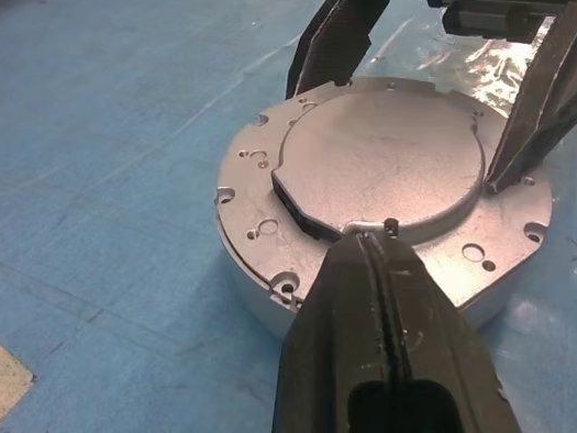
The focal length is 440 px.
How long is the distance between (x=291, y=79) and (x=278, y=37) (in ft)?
0.450

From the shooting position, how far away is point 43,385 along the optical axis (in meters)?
0.131

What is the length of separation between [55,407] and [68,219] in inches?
3.10

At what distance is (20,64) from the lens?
297mm

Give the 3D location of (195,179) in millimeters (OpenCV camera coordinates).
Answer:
(-40, -16, 188)

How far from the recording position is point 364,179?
4.41 inches

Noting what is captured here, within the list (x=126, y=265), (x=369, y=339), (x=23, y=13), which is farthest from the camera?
(x=23, y=13)

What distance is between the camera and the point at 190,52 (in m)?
0.278

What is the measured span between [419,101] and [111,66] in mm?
218

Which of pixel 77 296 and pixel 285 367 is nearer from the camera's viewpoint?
pixel 285 367

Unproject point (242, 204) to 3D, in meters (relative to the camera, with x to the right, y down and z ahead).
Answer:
(-0.012, -0.003, 0.119)

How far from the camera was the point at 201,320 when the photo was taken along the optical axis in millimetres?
139

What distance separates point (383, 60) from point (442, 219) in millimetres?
168

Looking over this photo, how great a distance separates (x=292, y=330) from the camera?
71 mm

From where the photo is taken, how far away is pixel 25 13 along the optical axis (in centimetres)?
37.1

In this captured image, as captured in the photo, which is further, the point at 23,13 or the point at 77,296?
the point at 23,13

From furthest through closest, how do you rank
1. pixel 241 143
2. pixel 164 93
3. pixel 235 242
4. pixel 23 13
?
pixel 23 13
pixel 164 93
pixel 241 143
pixel 235 242

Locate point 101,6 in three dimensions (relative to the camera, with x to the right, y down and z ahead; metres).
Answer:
(-0.156, -0.177, 0.366)

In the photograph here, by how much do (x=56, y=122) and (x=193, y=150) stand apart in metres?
0.087

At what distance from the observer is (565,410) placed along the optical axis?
10.9 centimetres

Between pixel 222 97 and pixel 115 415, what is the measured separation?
0.536 feet

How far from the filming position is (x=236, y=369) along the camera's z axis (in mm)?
127
